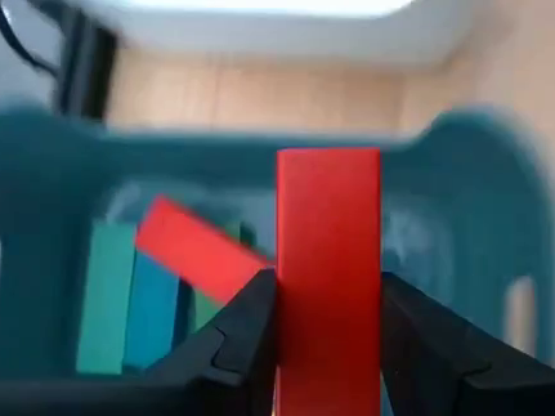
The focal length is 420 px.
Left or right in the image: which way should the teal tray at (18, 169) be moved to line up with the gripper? Right
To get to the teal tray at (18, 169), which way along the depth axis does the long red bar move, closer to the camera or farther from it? Farther
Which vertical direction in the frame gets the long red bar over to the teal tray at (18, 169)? Up
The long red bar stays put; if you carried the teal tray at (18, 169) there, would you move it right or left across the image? Right
